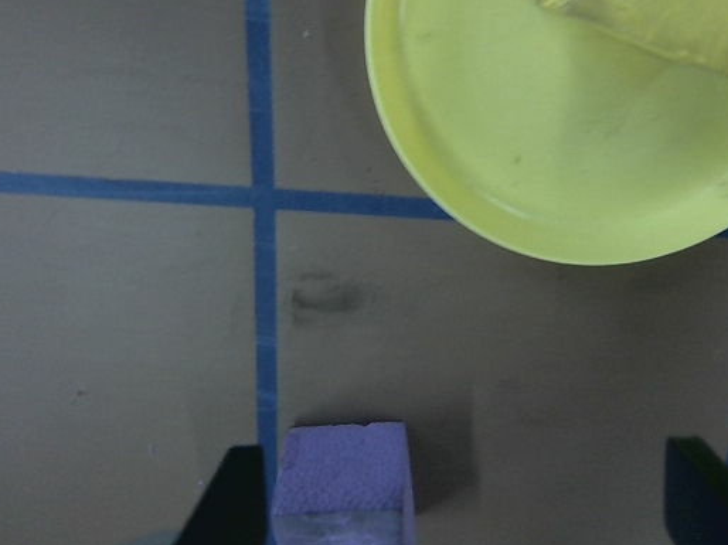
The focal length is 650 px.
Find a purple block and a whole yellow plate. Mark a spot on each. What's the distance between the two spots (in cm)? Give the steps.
Purple block: pixel (343, 496), depth ≈ 27.8 cm
Whole yellow plate: pixel (582, 149), depth ≈ 27.4 cm
Gap in the image plane ≈ 17.8 cm
Depth gap = 27.8 − 27.4 = 0.4 cm
Total distance = √(gap in the image plane² + depth gap²) = √(17.8² + 0.4²) = 17.8 cm
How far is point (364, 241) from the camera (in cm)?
29.2
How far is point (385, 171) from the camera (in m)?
0.281
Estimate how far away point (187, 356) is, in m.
0.313
